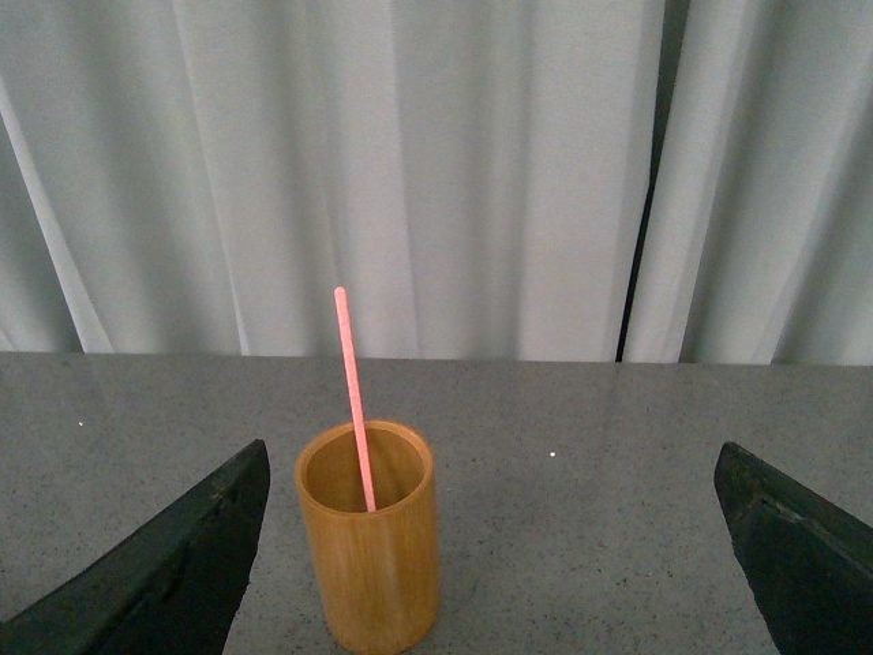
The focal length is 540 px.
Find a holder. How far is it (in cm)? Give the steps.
Position in the image: (370, 536)
Endpoints: (309, 541), (437, 534)
Size in pixels = √((437 - 309)² + (541 - 534)²) = 128 px
Real size ≈ 7.5 cm
Distance from the camera = focal length × real size / size in pixels = 540 × 7.5 / 128 = 31.6 cm
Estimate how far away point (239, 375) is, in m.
0.636
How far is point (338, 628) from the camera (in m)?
0.345
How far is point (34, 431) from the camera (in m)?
0.554
